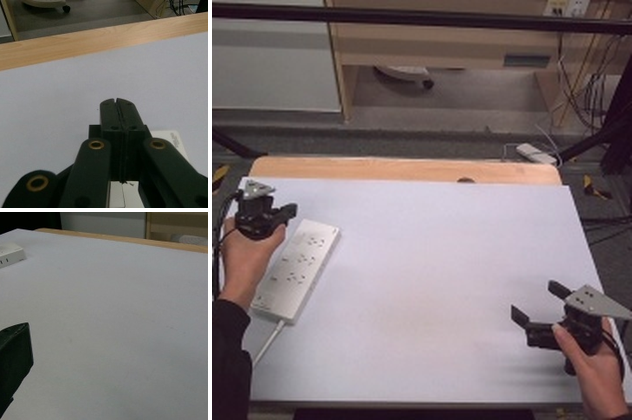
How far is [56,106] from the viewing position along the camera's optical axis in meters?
0.22

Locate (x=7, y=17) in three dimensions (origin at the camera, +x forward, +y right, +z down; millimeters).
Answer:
(1115, -593, -535)

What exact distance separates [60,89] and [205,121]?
17.8 cm

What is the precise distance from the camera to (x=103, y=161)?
0.06 metres

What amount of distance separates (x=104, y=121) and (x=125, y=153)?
1.6 centimetres

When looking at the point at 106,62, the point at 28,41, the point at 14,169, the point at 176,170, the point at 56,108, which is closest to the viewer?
the point at 176,170

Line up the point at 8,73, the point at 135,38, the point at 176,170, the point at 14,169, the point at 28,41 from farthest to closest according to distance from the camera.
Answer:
the point at 135,38
the point at 28,41
the point at 8,73
the point at 14,169
the point at 176,170

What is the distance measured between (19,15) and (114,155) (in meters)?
1.75

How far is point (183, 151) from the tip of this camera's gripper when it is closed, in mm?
95

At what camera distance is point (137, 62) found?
282 mm

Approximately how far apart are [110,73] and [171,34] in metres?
0.19

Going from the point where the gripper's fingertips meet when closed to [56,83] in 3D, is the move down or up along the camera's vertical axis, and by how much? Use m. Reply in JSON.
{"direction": "up", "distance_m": 0.033}

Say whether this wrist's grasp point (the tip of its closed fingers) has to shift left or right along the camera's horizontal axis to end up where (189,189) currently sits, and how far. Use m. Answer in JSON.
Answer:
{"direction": "right", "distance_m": 0.018}

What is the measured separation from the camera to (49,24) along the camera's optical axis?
1.46 meters

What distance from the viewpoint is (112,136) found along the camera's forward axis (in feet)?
0.26

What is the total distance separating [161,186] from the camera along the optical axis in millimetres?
59

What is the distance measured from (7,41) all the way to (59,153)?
1.27 metres

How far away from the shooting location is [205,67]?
288mm

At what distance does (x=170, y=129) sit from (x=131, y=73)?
3.72 inches

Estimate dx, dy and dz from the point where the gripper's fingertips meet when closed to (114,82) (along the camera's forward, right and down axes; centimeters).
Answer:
(13.9, 0.8, -3.6)

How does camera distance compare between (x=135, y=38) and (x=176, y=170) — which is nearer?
(x=176, y=170)

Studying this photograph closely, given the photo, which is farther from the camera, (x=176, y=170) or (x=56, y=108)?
(x=56, y=108)

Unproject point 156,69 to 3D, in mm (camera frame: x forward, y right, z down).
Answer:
(275, 75, -50)

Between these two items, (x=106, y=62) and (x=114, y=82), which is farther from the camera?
(x=106, y=62)

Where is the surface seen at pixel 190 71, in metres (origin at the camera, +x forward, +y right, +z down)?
(0.278, 0.125, -0.047)

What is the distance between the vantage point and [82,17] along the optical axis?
1.57 m

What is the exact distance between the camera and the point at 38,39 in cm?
33.0
